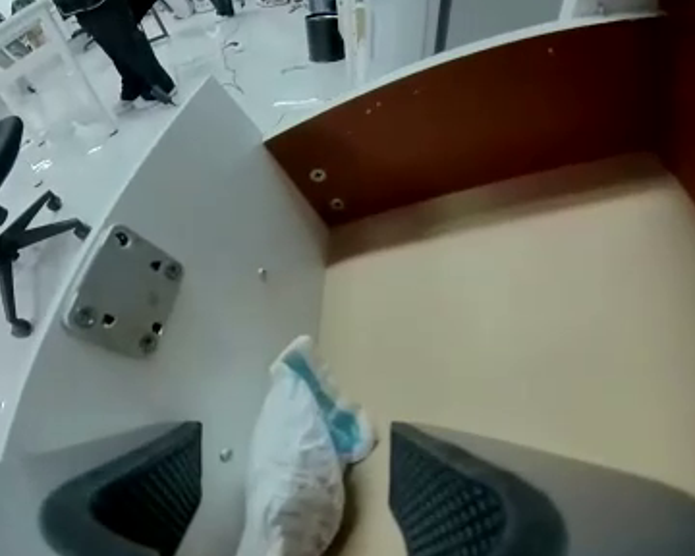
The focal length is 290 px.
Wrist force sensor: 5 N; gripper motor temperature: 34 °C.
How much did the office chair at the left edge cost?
Can't tell from the photo.
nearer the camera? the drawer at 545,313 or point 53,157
I'd say the drawer at 545,313.
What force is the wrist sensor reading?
The wrist force sensor reads 5 N.
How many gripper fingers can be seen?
There are two gripper fingers in view.
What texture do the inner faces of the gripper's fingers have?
A bumpy grid pattern.
